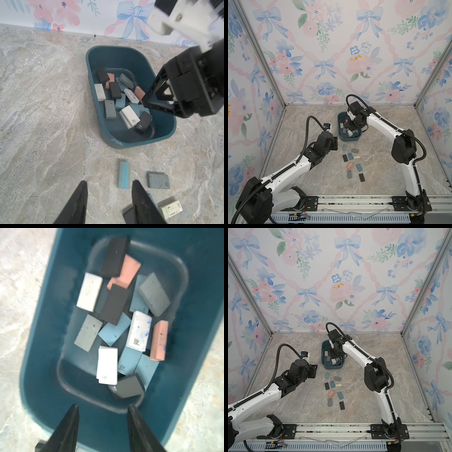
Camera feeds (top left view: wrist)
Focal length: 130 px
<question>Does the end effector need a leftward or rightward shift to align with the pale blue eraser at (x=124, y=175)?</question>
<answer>right</answer>
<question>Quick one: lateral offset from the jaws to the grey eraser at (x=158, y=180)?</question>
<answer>9.7 centimeters right</answer>
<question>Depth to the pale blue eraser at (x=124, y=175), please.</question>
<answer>23.9 centimeters</answer>
